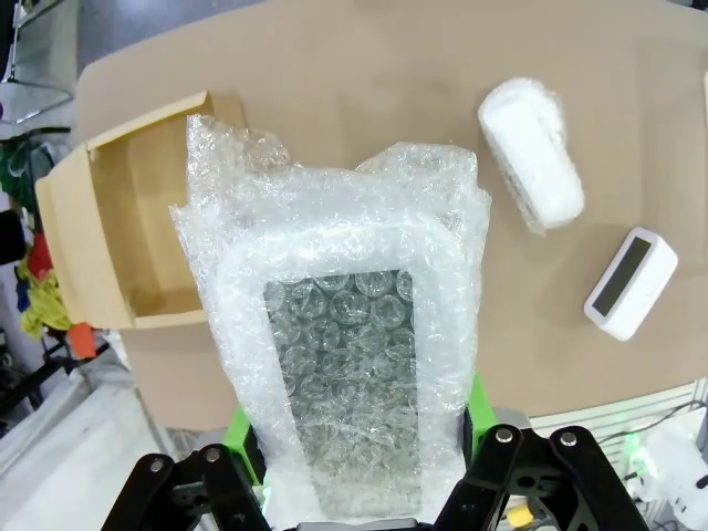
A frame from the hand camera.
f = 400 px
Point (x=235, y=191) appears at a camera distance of one hundred four millimetres.
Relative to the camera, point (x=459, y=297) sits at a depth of one hundred millimetres.
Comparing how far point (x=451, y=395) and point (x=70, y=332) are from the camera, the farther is point (x=70, y=332).
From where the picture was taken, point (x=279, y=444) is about one hundred nineteen millimetres away.
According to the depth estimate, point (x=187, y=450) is one thousand seven hundred eleven millimetres from the camera.
